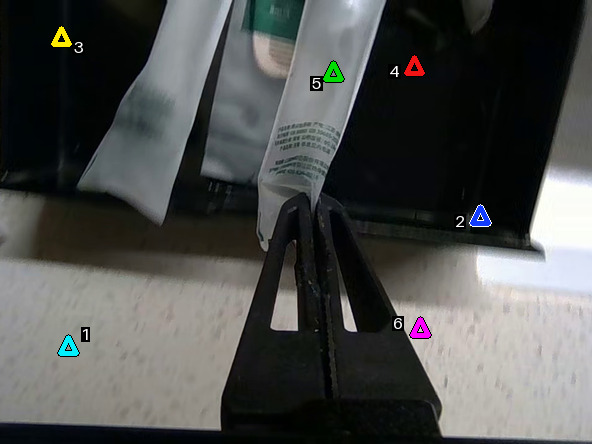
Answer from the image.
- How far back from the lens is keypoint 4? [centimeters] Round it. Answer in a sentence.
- In camera coordinates, keypoint 4 has a depth of 19 cm.
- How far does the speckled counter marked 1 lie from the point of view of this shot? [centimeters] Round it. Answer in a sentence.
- The speckled counter marked 1 has a depth from the camera of 20 cm.
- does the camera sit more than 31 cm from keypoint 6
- no
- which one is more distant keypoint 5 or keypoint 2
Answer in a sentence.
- Comparing keypoint 5 with keypoint 2, the object at greater depth is keypoint 2.
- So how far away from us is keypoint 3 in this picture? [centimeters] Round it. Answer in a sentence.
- The picture puts keypoint 3 at a depth of 17 cm.
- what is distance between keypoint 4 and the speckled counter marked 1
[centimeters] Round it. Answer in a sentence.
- The segment joining keypoint 4 and the speckled counter marked 1 has a length of 22 cm.
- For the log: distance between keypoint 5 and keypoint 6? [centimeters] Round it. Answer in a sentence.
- A straight line from keypoint 5 to keypoint 6 would be 14 cm long.
